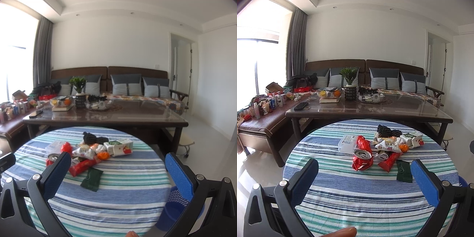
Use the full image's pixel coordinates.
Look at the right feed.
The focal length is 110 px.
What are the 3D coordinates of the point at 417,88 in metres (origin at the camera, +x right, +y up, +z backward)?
(1.213, 0.621, -1.907)

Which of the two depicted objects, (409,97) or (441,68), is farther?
(441,68)

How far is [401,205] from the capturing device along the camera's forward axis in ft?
0.657

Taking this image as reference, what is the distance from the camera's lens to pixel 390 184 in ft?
0.891

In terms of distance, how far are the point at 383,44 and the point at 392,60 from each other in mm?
386

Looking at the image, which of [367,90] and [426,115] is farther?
[367,90]

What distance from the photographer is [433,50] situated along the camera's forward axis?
2338 mm

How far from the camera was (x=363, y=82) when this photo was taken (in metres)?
2.150

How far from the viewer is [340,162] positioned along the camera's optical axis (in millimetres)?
358

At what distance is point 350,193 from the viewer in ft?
0.809

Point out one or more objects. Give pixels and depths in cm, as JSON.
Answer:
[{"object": "striped round table", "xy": [366, 197], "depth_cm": 23.7}, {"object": "crushed can", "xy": [362, 159], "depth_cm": 30.1}]

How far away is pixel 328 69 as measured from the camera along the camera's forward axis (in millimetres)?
2067

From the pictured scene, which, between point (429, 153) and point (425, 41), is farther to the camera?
point (425, 41)

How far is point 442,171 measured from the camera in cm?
28.3

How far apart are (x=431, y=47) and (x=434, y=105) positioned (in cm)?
235.0

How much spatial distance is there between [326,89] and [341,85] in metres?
1.114

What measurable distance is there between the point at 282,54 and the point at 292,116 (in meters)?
2.022

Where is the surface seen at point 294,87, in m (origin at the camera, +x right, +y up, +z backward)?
(-1.108, 0.568, -1.743)
